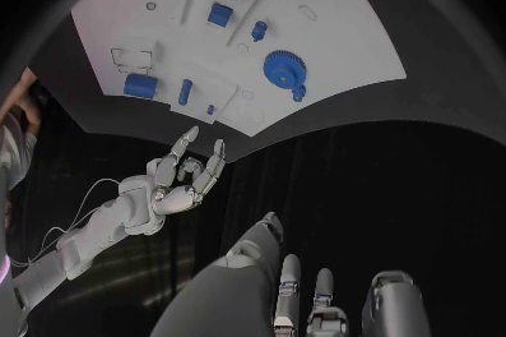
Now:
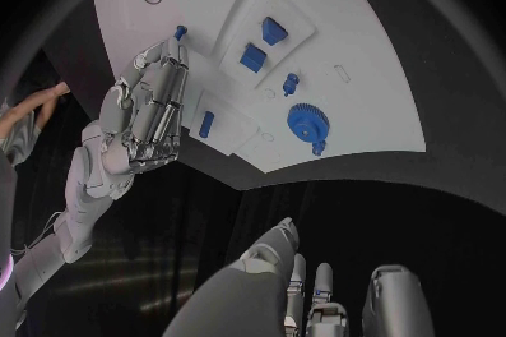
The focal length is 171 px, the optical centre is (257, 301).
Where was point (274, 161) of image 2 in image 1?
[258, 121]
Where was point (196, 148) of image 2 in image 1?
[179, 122]
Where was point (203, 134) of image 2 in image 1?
[182, 102]
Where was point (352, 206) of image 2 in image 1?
[341, 153]
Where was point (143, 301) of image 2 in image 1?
[144, 297]
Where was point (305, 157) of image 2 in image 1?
[287, 109]
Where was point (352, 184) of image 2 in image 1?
[339, 131]
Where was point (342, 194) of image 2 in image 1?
[330, 143]
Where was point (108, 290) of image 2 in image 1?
[109, 287]
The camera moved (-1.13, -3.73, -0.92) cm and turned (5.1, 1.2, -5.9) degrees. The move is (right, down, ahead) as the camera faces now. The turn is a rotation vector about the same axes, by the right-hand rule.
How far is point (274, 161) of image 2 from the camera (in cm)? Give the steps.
In image 1: (258, 121)
Lens distortion: too large to triangulate
Depth by eye ≈ 34.0 cm
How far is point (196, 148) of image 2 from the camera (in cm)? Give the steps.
In image 1: (179, 122)
Lens distortion: too large to triangulate
Depth by eye ≈ 39.7 cm
